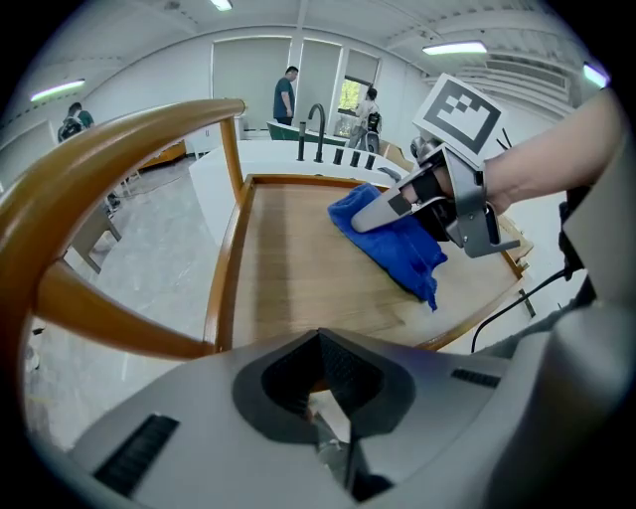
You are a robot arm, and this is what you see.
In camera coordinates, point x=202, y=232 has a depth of 1061 millimeters.
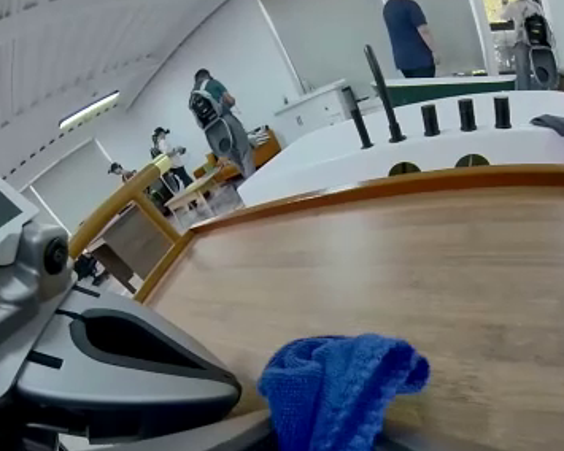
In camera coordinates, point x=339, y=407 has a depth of 61 millimeters.
